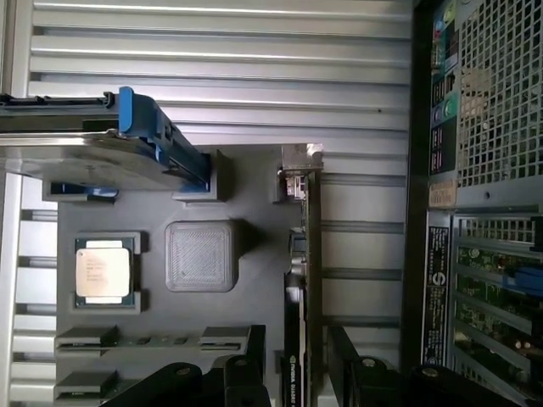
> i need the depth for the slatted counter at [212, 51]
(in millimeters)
288 millimeters.
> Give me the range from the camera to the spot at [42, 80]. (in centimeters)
29.0 centimeters.
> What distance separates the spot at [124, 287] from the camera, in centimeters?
25.9 centimeters.
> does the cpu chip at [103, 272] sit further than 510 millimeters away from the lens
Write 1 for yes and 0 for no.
0
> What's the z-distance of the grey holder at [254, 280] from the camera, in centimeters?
27.3 centimeters.
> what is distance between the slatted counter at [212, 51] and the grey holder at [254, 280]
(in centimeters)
19.9 centimeters.
